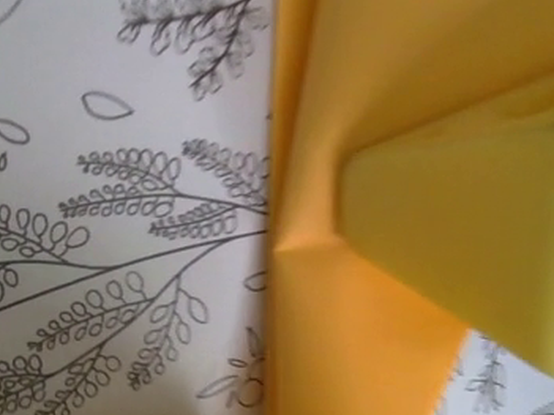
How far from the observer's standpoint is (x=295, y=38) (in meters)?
0.102

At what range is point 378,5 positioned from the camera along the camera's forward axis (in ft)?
0.321

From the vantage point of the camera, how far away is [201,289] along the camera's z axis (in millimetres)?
94

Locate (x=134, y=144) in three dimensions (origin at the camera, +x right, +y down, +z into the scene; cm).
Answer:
(-2.0, -0.9, 8.7)

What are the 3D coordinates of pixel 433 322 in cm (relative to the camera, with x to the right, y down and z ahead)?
(2.8, 2.1, 11.0)

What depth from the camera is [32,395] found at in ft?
0.259

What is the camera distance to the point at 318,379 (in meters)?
0.101

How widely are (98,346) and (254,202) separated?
33 millimetres

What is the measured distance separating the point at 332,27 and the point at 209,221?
0.118 ft

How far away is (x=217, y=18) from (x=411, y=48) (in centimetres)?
3.0

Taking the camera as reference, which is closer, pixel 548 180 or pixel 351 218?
pixel 548 180

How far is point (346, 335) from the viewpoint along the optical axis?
0.336 ft

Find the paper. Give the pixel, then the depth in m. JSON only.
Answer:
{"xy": [355, 354], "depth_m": 0.103}

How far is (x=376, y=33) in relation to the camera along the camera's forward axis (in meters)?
0.098

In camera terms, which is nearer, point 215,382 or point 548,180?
point 548,180

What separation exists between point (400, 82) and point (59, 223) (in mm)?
56

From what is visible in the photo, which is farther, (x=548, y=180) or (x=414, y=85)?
(x=414, y=85)

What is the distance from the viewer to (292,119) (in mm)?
103
